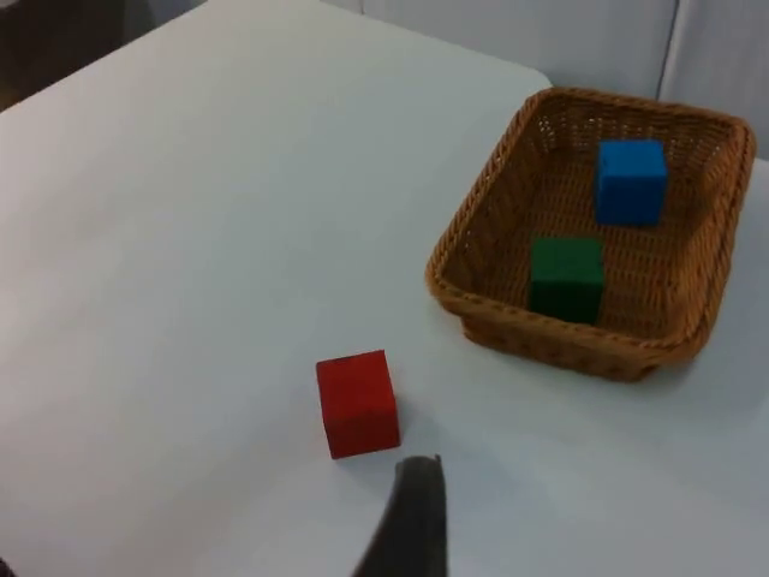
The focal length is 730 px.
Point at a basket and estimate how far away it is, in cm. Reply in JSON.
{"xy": [481, 257], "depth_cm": 59.1}
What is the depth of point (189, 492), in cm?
49.5
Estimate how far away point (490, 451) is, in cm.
49.8
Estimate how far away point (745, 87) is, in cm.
68.3
